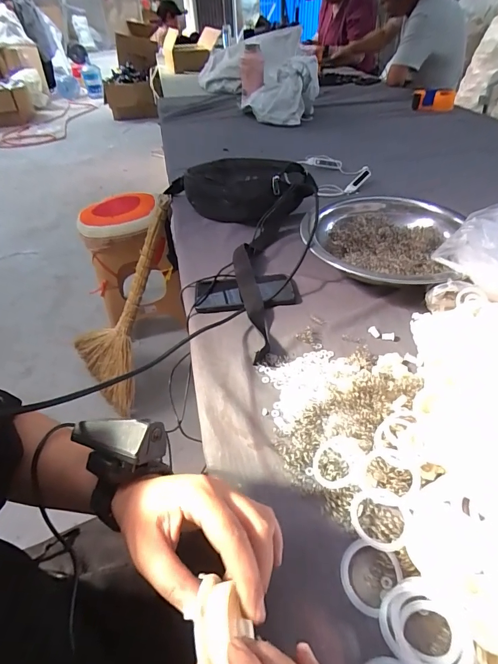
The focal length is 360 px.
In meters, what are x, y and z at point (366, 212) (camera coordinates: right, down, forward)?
(0.231, -0.234, 0.716)

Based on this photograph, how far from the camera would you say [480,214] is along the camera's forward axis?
527 mm

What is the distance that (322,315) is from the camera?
1.883 feet

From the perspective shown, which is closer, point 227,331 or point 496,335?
point 496,335

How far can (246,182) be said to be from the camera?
77.9 cm

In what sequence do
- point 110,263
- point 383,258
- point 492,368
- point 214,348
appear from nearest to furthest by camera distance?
point 492,368 < point 214,348 < point 383,258 < point 110,263

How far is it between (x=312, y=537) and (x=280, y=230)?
0.60 meters

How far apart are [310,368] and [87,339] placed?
3.393 ft

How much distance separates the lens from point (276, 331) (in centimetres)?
54.9

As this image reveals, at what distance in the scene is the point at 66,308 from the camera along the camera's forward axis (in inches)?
74.64

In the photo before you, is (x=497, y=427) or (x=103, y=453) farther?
(x=497, y=427)

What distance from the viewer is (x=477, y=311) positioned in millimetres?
475

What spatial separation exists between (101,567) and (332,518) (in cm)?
27.8

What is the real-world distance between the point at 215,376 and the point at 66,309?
1684mm

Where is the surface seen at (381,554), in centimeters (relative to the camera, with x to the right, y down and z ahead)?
(11.4, 19.2, 31.5)

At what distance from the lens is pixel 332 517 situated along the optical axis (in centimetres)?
34.6

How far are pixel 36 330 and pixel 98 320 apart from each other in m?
0.35

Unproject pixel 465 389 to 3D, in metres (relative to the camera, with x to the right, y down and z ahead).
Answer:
(0.252, 0.067, 0.425)

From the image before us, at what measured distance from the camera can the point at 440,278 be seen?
523mm

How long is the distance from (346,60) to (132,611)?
111.90 inches

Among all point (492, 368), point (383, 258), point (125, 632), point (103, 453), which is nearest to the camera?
point (103, 453)

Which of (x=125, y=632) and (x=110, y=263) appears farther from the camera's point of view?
(x=110, y=263)

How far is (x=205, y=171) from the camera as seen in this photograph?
0.81 metres
